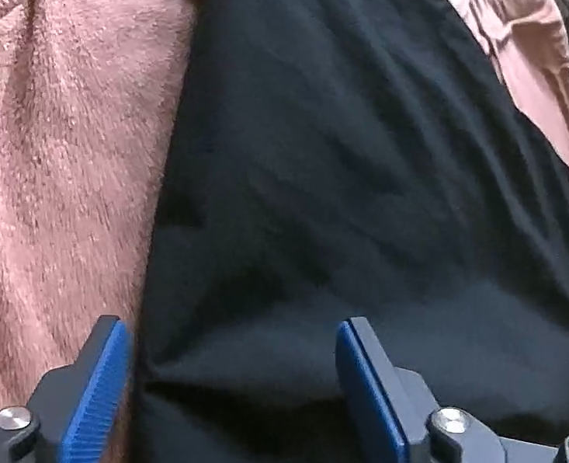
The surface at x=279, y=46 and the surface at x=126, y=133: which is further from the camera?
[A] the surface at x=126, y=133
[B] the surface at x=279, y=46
B

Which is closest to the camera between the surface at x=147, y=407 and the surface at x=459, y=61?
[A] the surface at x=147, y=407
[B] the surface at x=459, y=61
A

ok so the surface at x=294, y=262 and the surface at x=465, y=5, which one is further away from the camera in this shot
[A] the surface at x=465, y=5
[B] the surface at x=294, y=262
A

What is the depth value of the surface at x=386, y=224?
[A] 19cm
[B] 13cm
A

